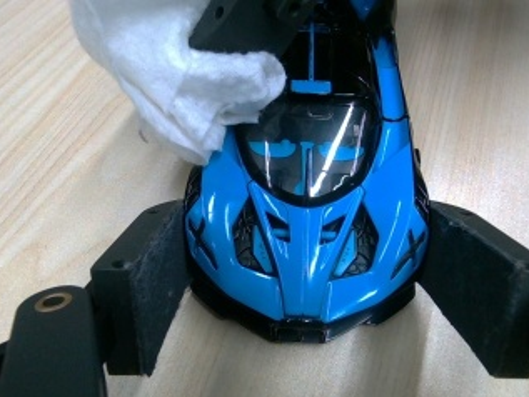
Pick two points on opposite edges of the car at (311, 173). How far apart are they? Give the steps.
Actual size ≈ 5.9 cm
Edge pixels: (186, 192), (417, 157)
Size in the image = √((417 - 186)² + (192 - 157)²) = 234 px
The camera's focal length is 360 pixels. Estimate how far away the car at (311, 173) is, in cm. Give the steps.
Distance = focal length × actual size / size in the image = 360 × 5.9 / 234 = 9.1 cm
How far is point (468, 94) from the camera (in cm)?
14.9
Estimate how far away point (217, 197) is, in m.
0.088
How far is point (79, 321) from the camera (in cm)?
5.7
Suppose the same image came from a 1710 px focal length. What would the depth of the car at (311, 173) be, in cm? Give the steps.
Distance = focal length × actual size / size in the image = 1710 × 5.9 / 234 = 43.1 cm
